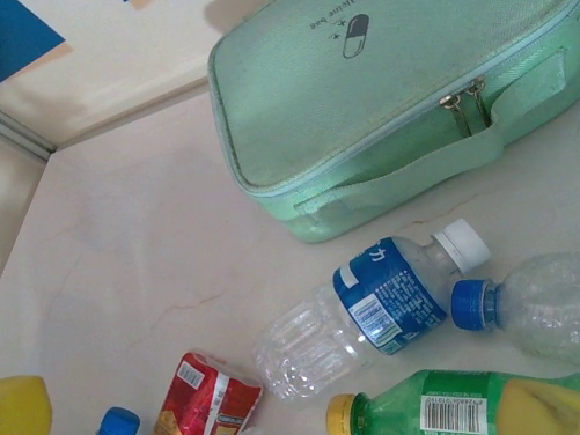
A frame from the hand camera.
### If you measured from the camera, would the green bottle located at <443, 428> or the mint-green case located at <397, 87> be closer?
The green bottle.

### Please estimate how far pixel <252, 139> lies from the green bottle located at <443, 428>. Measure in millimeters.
Around 235mm.

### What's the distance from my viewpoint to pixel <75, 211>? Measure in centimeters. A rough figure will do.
Around 64cm.

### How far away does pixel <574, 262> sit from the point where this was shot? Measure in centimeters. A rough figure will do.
Around 23cm.

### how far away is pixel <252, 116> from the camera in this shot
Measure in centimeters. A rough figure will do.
Around 37cm.

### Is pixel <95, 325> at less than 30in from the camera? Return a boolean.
True

